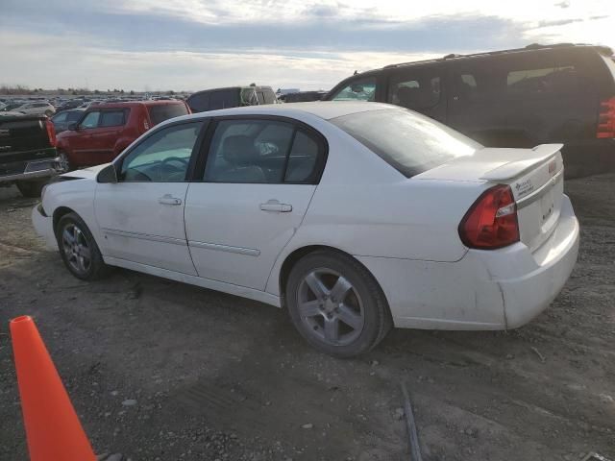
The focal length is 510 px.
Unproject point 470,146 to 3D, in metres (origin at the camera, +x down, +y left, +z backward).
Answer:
(-0.61, -1.18, -3.72)

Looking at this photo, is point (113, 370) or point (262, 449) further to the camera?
point (113, 370)

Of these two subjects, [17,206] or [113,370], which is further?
[17,206]

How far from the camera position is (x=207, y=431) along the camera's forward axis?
2.62m

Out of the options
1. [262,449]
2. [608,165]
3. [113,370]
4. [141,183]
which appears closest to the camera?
[262,449]

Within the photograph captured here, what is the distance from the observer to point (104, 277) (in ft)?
16.0

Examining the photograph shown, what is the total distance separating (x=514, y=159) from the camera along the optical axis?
3115 mm

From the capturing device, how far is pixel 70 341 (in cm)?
371

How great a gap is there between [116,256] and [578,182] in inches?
268

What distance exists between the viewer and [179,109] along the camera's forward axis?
10.9 metres

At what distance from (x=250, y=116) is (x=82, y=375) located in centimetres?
202

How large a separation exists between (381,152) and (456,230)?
0.72m

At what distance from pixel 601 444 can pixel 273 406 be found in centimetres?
160

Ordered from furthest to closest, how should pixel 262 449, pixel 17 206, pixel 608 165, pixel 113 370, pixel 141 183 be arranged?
1. pixel 17 206
2. pixel 608 165
3. pixel 141 183
4. pixel 113 370
5. pixel 262 449

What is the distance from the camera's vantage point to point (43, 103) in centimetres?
3856

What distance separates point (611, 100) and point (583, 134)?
0.44 meters

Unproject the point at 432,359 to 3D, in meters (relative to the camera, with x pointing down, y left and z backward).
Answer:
(0.80, -0.78, -3.18)

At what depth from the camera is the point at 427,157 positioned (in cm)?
320

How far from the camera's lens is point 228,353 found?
11.2 feet

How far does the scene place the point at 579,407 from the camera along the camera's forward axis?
2629 millimetres

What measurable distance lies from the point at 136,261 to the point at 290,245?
1.77m

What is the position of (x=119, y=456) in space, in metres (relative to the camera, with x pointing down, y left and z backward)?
(1.10, 0.91, -2.49)

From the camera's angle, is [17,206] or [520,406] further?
[17,206]
